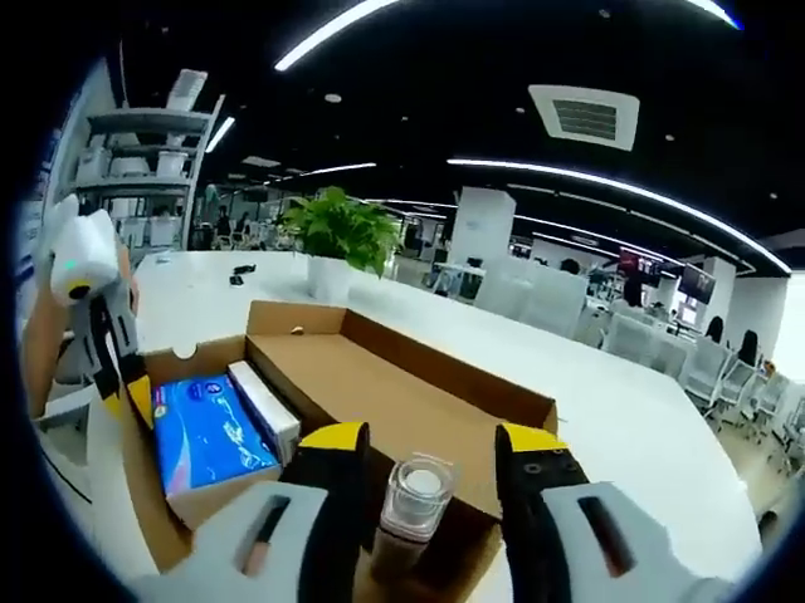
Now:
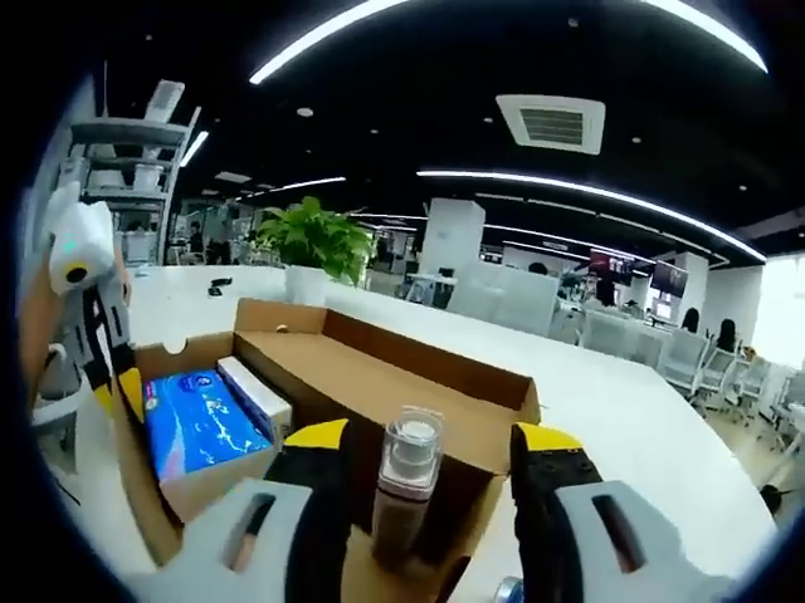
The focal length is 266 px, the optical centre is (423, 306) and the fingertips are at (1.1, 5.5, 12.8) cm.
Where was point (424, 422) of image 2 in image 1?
[432, 472]
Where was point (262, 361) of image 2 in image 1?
[272, 371]
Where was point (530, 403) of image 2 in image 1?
[550, 422]
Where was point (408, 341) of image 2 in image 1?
[431, 350]
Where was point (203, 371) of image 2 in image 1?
[213, 376]
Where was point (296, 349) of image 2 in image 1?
[310, 356]
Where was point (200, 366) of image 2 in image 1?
[211, 371]
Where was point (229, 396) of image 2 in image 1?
[238, 405]
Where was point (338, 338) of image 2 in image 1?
[357, 341]
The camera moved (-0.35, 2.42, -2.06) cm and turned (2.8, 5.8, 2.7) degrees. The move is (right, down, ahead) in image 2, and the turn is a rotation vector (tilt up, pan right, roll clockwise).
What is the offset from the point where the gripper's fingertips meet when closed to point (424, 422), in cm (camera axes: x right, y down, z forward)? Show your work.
Match in image 1: (432, 472)
Lens distortion: too large to triangulate
Estimated depth ≈ 10.8 cm
Right of the camera ≈ 0.0 cm
Down from the camera ≈ 5.1 cm
From the fingertips = (right, down, depth) − fingertips = (0.0, 5.1, 10.8) − (1.1, 5.5, 12.8) = (-1.1, -0.4, -2.0) cm
If I closed now, would that point be between the fingertips? yes
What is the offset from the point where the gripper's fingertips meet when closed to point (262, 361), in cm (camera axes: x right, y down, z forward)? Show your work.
Match in image 1: (272, 371)
Lens distortion: too large to triangulate
Estimated depth ≈ 21.2 cm
Right of the camera ≈ -15.2 cm
Down from the camera ≈ 5.1 cm
From the fingertips = (right, down, depth) − fingertips = (-15.2, 5.1, 21.2) − (1.1, 5.5, 12.8) = (-16.3, -0.4, 8.4) cm
If I closed now, would that point be between the fingertips? no
